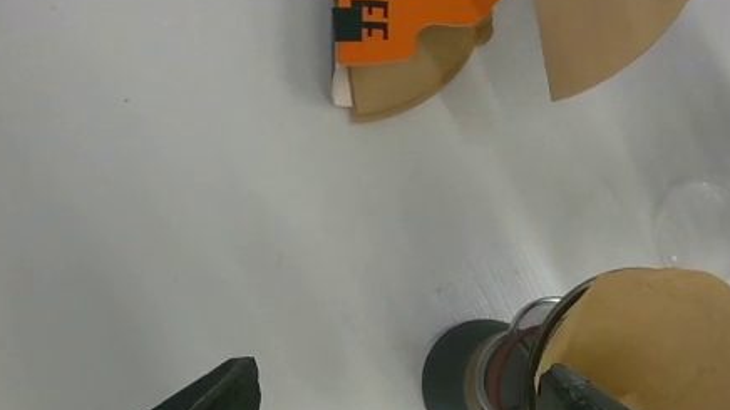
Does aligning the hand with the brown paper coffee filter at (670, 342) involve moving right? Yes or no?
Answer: Yes.
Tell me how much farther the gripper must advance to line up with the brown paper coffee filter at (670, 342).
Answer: 8.2 centimeters.
